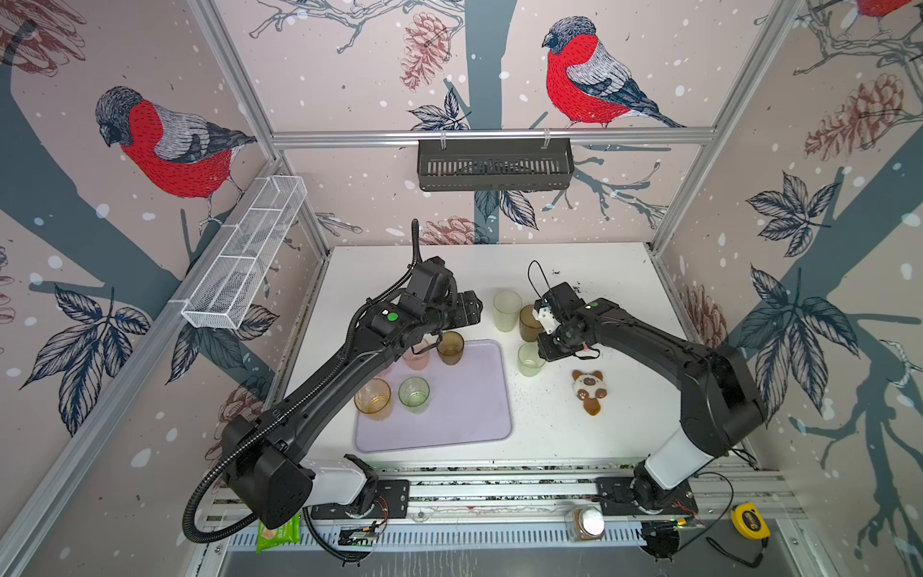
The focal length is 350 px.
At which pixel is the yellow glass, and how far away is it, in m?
(372, 397), 0.877 m
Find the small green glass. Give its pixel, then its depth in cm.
(413, 391), 88.5 cm
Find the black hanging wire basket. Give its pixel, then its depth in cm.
(547, 165), 95.2 cm
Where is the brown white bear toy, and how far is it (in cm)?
(590, 387), 87.6 cm
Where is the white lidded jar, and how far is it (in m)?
(590, 522), 0.624 m
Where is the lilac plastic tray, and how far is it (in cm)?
(469, 400), 88.6 cm
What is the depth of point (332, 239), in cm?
123.7
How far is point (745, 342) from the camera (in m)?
0.859
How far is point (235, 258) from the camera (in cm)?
77.3
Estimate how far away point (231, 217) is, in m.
0.798
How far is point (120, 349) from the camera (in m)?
0.564
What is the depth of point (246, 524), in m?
0.433
